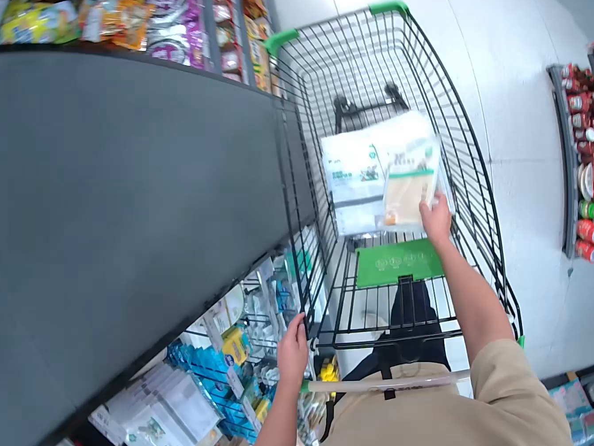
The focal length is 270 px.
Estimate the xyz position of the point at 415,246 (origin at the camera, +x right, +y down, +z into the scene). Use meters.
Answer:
(0.337, 0.064, 0.718)

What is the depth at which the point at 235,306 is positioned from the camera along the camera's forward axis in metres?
0.80

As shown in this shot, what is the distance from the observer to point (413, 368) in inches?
19.92

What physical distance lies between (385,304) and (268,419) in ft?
2.75

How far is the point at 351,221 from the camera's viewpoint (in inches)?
34.04

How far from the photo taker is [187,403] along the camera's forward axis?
0.54m

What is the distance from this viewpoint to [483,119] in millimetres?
1034

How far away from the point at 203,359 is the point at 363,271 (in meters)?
0.56

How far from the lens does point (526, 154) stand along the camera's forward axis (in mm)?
986

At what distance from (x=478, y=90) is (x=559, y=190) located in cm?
73.8

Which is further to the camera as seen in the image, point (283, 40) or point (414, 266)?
point (414, 266)

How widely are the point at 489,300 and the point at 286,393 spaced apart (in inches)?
17.10

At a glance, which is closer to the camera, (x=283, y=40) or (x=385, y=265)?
(x=283, y=40)

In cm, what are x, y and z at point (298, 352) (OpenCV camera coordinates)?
(0.2, 28.5, 55.1)

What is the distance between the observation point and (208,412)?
0.59m

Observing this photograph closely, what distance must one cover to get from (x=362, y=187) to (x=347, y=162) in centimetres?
9.2

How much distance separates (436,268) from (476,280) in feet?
0.79

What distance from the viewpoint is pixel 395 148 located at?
0.78 metres

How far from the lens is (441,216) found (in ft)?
1.79

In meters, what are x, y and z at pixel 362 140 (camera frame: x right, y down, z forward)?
(0.207, -0.264, 0.821)
